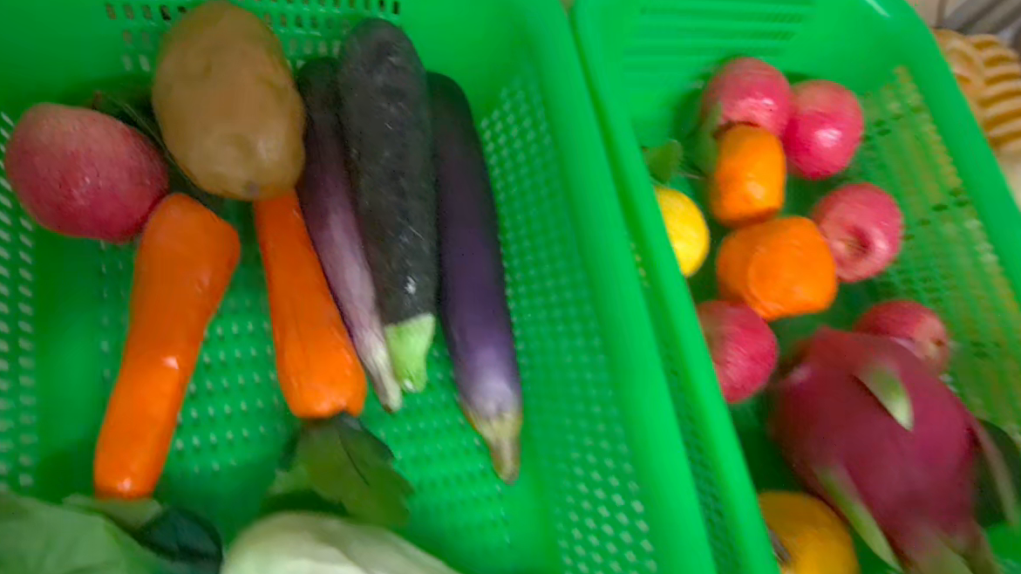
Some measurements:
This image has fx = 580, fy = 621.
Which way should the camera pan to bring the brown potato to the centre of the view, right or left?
left
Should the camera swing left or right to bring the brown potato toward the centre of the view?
left
